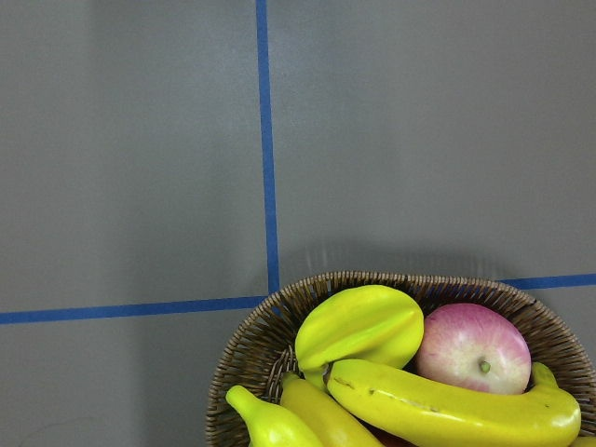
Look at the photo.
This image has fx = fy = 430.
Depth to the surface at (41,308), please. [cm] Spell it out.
Thirty-eight centimetres

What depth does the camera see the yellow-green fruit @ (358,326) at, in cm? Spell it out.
Thirty-one centimetres

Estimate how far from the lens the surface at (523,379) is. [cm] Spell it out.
Thirty-one centimetres

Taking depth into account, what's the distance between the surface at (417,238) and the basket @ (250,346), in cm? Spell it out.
Eighteen centimetres

